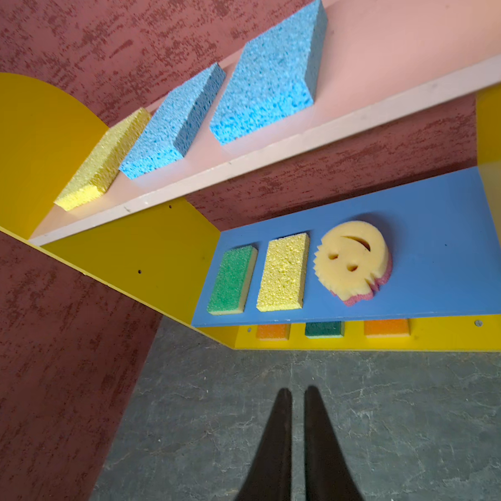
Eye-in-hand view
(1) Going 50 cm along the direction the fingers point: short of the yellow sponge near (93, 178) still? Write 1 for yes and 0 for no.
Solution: 0
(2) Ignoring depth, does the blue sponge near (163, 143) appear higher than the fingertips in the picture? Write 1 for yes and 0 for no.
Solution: 1.
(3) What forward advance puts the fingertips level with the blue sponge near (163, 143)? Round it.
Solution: Roughly 18 cm ahead of the tips.
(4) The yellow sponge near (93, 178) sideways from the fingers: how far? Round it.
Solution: About 19 cm left, I think.
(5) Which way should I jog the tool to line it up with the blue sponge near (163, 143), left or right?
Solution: Should be left.
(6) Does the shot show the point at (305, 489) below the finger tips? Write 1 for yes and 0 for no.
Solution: 1.
